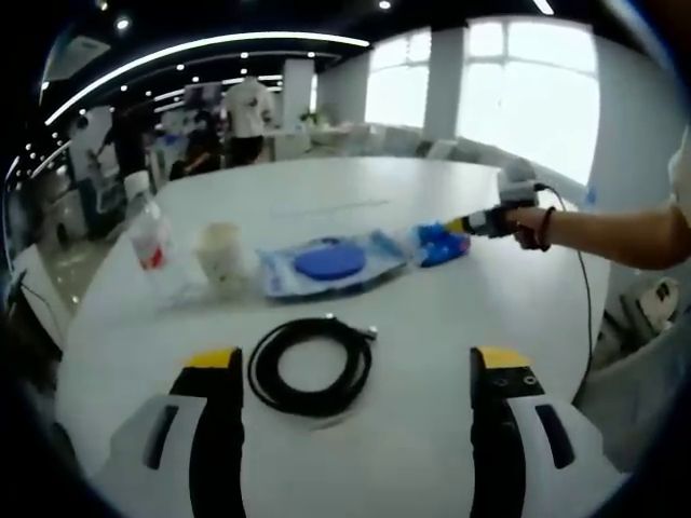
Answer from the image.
Question: What's the range from the camera to pixel (x=421, y=367), in cm? Just the number.
Answer: 20.5

Question: Quick one: pixel (x=382, y=104) nearer the lens than pixel (x=283, y=153)? (yes/no)
Answer: No

Question: please estimate depth for pixel (x=249, y=179)
Answer in cm. Just the number.
Answer: 71.4

Question: Checking: how far is pixel (x=363, y=70) from my camera right now, in cm? Just the number.
Answer: 369.7

Question: Say whether pixel (x=242, y=179) is located less than 30 cm from the camera that shot this. (yes/no)
Answer: No

Question: What's the distance to pixel (x=353, y=285) from the camera position, in cm? Just the number.
Answer: 30.6

Question: How far apart, point to point, are pixel (x=382, y=104) and pixel (x=363, y=70), in cm? Just the number.
Answer: 113.1

Question: What's the spatial distance between pixel (x=249, y=179) and pixel (x=353, y=285), in cm? Just the number.
Answer: 62.5

